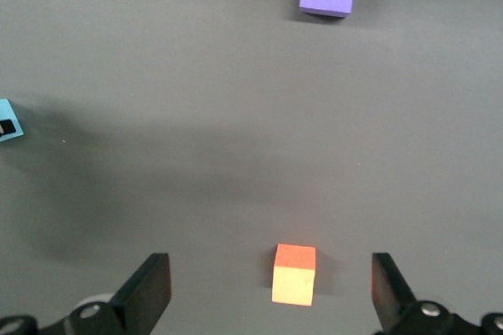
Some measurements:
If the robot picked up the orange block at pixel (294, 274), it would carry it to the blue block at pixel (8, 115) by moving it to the left in the frame.
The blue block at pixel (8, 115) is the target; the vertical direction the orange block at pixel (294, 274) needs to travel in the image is up.
